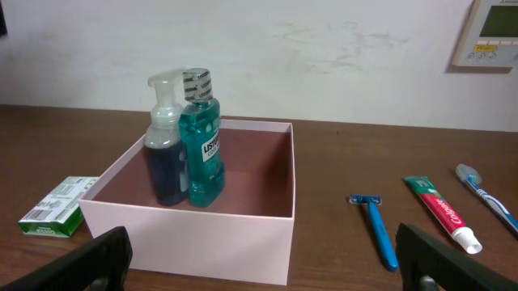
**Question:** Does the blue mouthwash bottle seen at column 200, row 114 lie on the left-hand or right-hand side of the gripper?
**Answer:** Left.

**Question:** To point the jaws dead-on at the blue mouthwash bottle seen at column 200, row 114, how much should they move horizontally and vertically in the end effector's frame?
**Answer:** Left 6.6 centimeters, down 2.2 centimeters.

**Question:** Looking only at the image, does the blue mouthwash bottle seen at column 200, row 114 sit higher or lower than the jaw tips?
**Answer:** Higher.

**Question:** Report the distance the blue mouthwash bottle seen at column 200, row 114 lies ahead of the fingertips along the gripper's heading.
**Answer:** About 21.4 centimeters.

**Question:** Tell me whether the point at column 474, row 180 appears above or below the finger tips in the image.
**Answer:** Above.

